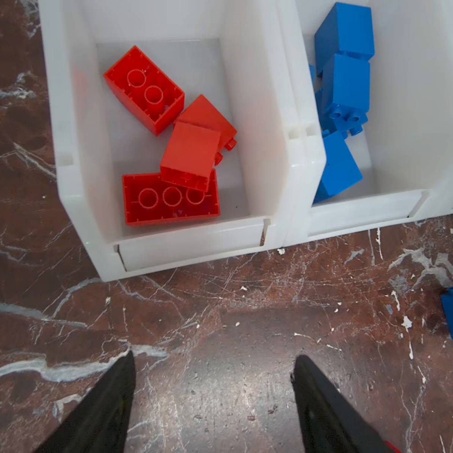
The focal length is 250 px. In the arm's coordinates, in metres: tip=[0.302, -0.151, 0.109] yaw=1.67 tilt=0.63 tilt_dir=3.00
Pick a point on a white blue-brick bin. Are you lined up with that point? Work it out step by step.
White blue-brick bin: at (362, 221)
Going straight down, the gripper lands at: (190, 316)
Offset right in the picture: about 0.119 m
Offset up in the picture: about 0.066 m
Picture right, in the arm's axes = (cos(yaw), sin(yaw)) = (cos(1.67), sin(1.67)) = (-0.099, 0.995)
Picture up, in the arm's axes = (-sin(yaw), cos(yaw)) = (-0.995, -0.099)
Move = offset right * picture right + offset up * picture up = 0.119 * (-0.099, 0.995) + 0.066 * (-0.995, -0.099) = (-0.077, 0.112) m
New position = tip + move = (0.302, -0.151) + (-0.077, 0.112) = (0.225, -0.039) m
Distance to move = sqrt((-0.077)^2 + 0.112^2) = 0.136 m
Lined up (within 0.02 m)? 0.136 >= 0.02, so no
